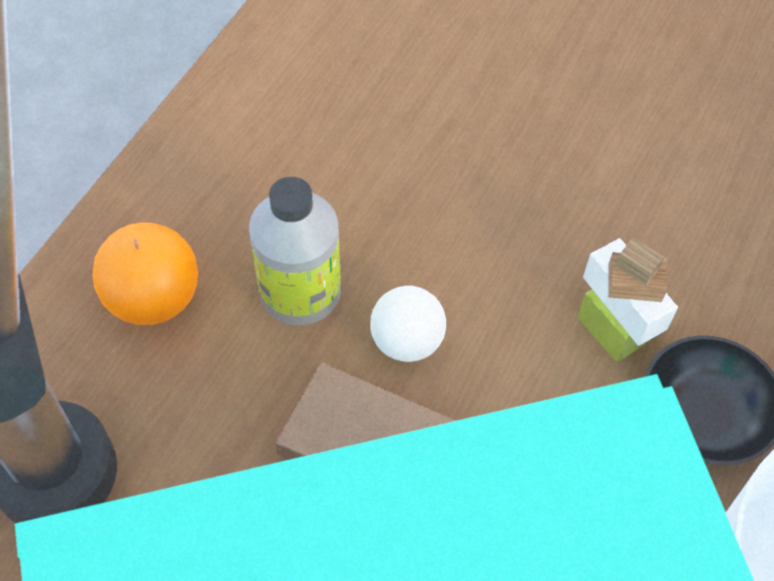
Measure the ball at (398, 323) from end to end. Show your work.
Physical size: about 5.5 cm
Endpoints: (371, 323), (445, 323)
Size in pixels = 445 - 371 = 74 px
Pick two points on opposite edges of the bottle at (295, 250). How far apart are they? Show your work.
Physical size: about 6.1 cm
Endpoints: (254, 256), (338, 244)
Size in pixels = sqrt((338 - 254)^2 + (256 - 244)^2) = 85 px
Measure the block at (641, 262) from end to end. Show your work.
Physical size: about 2.8 cm
Endpoints: (622, 250), (656, 272)
Size in pixels = sqrt((656 - 622)^2 + (272 - 250)^2) = 40 px
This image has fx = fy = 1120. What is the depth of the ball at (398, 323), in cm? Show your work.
Distance = focal length * physical size / size in pixels = 1120 * 5.5 / 74 = 83.2 cm
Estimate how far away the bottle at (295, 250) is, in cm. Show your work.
Distance = focal length * physical size / size in pixels = 1120 * 6.1 / 85 = 80.4 cm
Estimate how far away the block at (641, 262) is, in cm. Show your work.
Distance = focal length * physical size / size in pixels = 1120 * 2.8 / 40 = 78.4 cm
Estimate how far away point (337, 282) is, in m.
0.860
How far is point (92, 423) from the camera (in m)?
0.791
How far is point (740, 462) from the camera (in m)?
0.793
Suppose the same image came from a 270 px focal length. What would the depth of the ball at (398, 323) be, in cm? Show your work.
Distance = focal length * physical size / size in pixels = 270 * 5.5 / 74 = 20.1 cm
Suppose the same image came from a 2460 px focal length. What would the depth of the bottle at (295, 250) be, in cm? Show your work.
Distance = focal length * physical size / size in pixels = 2460 * 6.1 / 85 = 176.5 cm
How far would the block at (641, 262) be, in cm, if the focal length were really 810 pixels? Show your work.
Distance = focal length * physical size / size in pixels = 810 * 2.8 / 40 = 56.7 cm
